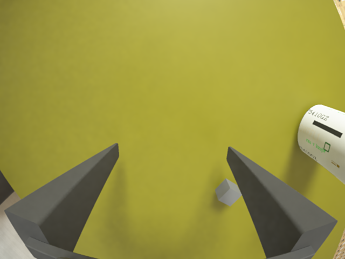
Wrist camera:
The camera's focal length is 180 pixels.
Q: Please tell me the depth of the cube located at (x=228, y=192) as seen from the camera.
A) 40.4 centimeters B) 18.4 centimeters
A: B
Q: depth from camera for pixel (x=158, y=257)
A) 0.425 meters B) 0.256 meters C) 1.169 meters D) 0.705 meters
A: B
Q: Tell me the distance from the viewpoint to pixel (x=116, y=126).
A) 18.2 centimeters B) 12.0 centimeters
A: A
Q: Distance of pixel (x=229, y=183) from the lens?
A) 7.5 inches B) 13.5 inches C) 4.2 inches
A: A
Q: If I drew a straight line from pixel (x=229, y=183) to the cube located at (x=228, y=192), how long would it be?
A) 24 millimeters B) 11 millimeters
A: B
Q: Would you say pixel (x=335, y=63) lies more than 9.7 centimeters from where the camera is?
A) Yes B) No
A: A
